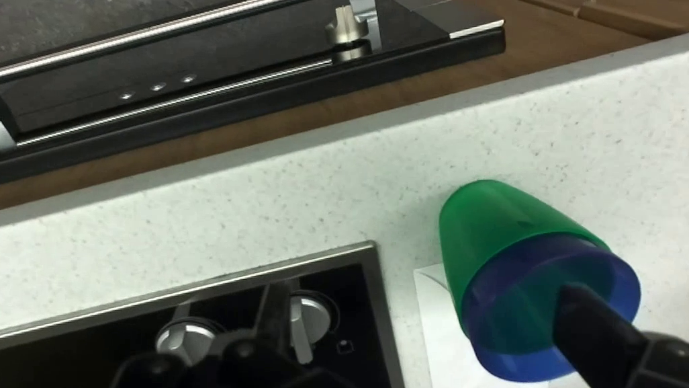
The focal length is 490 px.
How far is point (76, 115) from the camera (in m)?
0.46
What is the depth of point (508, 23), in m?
0.45
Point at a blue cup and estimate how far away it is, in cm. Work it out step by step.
Pixel: (518, 317)
Opposite edges: (478, 359), (607, 250)
Size in the image = sqrt((607 - 478)**2 + (359 - 250)**2) = 169 px
Actual size ~ 7.3 cm
Depth = focal length * actual size / size in the image = 490 * 7.3 / 169 = 21.2 cm
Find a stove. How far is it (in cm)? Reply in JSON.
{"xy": [55, 368], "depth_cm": 33.6}
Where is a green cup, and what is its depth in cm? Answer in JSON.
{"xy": [493, 226], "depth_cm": 23.5}
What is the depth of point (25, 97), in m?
0.53
